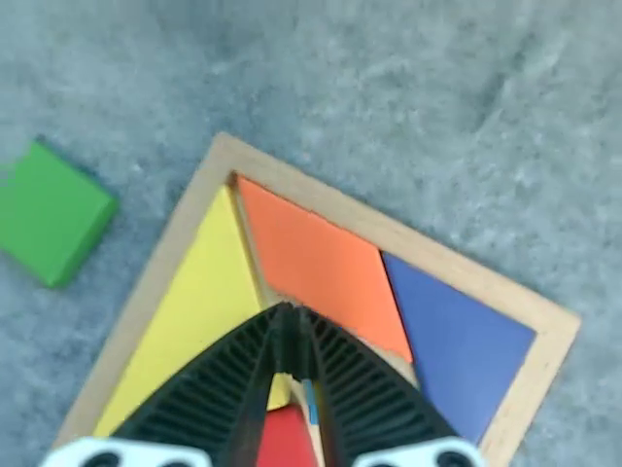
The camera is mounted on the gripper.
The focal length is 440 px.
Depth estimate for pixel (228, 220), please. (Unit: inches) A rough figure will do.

5

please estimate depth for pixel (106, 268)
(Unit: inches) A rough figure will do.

6

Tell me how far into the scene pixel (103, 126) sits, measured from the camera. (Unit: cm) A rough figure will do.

15

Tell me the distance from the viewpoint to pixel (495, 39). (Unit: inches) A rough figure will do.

6

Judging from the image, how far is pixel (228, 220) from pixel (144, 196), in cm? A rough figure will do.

3

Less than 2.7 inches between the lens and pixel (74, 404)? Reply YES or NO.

NO

